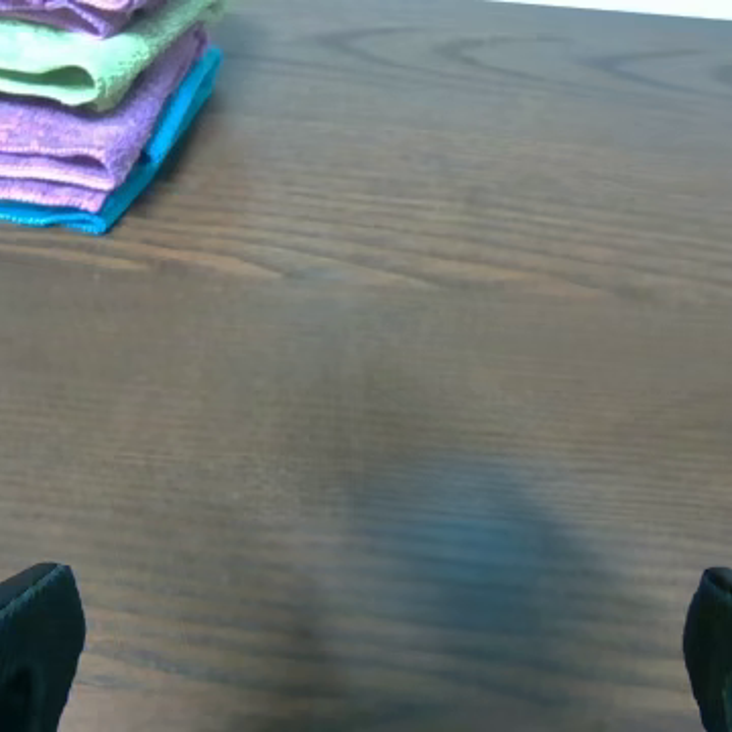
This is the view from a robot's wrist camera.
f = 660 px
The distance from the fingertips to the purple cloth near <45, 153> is 11.3 inches.
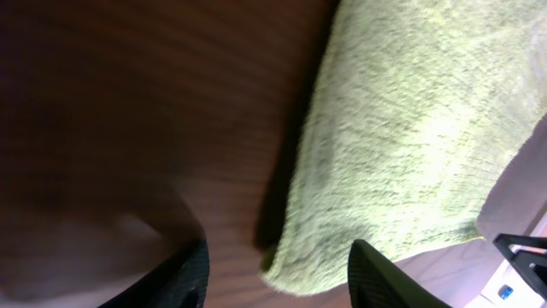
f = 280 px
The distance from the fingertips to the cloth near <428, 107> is 4.4 inches.
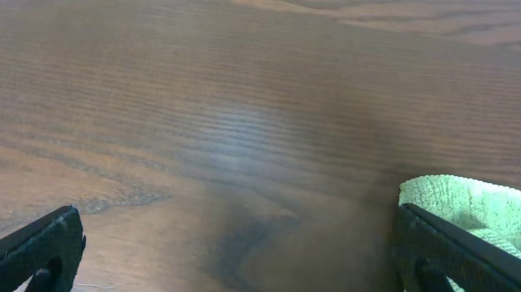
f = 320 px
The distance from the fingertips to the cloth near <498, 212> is 7.1 inches.
